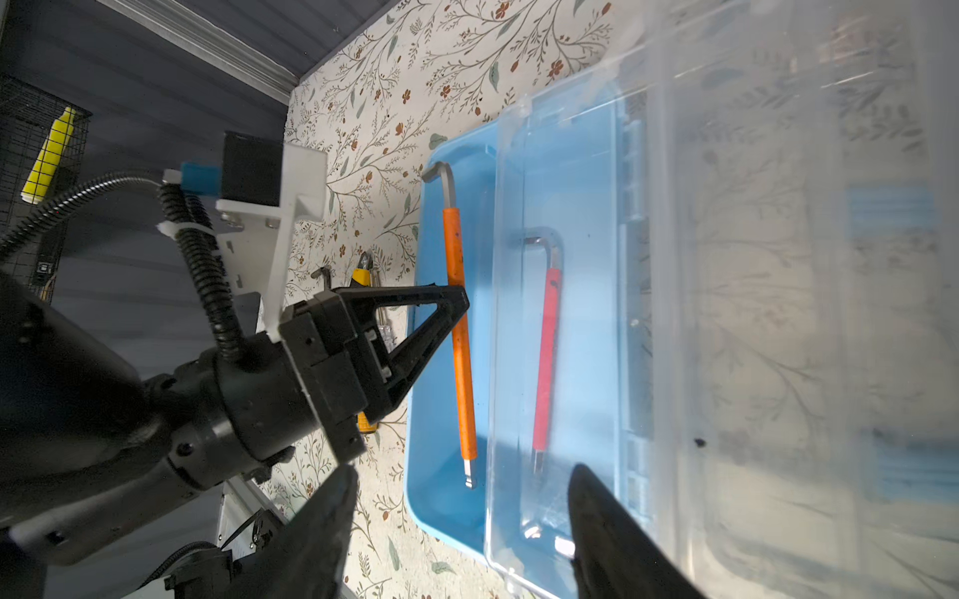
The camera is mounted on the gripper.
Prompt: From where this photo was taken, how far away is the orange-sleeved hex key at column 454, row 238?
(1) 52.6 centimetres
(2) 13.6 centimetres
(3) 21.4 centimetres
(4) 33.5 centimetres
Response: (3)

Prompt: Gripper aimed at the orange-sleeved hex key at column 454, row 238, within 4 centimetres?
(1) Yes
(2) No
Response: (1)

